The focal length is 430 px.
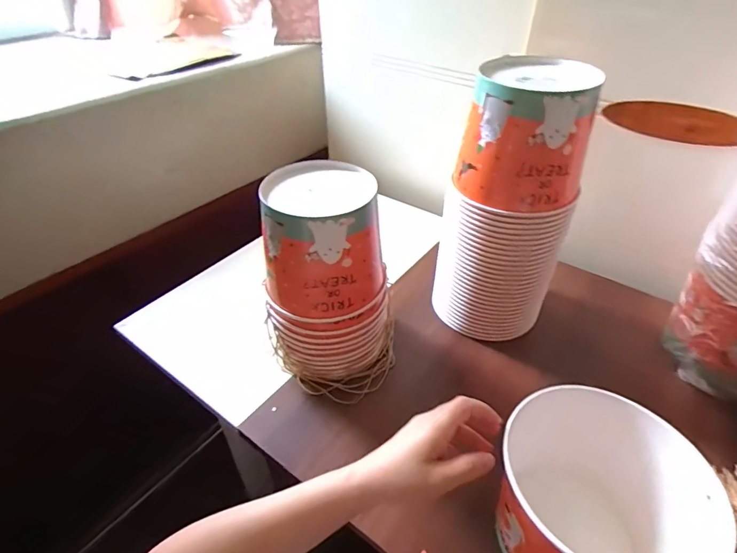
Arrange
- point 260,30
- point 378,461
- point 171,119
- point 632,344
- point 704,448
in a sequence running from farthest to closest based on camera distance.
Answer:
point 260,30
point 171,119
point 632,344
point 704,448
point 378,461

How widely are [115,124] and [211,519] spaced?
602 millimetres

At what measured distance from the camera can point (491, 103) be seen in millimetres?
460

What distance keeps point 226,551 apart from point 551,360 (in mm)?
485

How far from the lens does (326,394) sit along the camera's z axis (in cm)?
54.9

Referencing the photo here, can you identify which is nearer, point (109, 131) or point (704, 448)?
point (704, 448)

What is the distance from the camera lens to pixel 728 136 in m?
0.61

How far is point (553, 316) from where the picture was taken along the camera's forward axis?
25.98 inches

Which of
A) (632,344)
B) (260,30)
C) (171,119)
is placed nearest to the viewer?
(632,344)

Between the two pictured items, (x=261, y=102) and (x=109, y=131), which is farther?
(x=261, y=102)

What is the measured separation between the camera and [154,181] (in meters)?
0.92

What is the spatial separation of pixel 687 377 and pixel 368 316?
1.449ft

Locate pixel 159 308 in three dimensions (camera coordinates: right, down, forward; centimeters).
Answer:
(-33.5, 5.2, 68.5)

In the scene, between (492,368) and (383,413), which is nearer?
(383,413)

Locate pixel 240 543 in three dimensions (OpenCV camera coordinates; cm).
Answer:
(-10.5, 21.8, 34.8)

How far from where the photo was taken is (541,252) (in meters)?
0.57

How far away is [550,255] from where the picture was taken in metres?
0.58

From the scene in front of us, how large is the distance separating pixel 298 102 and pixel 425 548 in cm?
108.5

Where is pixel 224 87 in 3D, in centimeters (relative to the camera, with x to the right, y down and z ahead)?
(-31.0, -40.7, 91.7)

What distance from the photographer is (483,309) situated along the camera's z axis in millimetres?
606

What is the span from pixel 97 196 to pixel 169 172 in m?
0.16

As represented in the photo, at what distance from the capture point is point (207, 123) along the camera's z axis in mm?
940

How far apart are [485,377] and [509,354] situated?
54mm
